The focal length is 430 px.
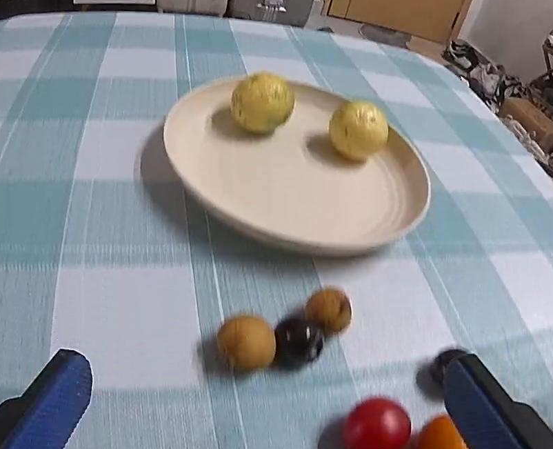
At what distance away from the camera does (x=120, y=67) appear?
1.291 feet

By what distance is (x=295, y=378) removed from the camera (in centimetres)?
21.0

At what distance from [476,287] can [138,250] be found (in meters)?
0.236

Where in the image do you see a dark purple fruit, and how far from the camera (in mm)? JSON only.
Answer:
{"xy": [298, 341], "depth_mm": 204}

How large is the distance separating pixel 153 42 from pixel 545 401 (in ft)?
1.698

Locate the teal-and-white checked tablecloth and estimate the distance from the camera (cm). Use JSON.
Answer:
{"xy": [16, 185], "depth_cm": 25.5}

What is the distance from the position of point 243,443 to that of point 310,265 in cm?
12.1

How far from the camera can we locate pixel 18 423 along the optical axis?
0.066m

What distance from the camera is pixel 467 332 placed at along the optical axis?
0.834 ft

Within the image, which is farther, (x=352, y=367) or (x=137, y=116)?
(x=137, y=116)

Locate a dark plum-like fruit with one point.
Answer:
[444, 362]

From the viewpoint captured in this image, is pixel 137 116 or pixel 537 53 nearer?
pixel 137 116

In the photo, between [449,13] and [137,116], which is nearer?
[137,116]

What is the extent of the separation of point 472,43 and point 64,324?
2.958 m

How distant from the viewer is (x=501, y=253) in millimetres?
322

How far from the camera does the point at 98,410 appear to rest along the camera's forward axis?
0.565 feet

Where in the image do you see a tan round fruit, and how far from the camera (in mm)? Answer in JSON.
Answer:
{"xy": [246, 343], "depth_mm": 191}

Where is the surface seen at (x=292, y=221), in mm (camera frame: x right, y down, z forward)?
(10, -2, 286)

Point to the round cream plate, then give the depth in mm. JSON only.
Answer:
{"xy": [278, 207], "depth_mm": 293}

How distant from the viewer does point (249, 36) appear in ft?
1.703

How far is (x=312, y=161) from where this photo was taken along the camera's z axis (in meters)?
0.338

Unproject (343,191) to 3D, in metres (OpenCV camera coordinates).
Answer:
(0.051, -0.025, 0.321)
